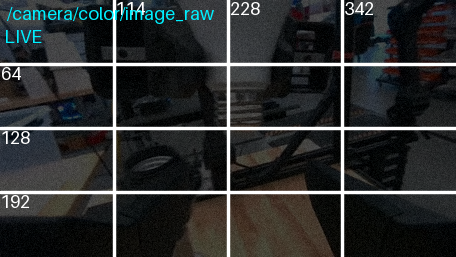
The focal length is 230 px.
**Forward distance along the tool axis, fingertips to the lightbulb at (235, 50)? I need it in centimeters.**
2.3 cm

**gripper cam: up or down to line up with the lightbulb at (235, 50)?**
up

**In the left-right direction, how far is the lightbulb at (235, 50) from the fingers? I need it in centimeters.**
0.7 cm to the left

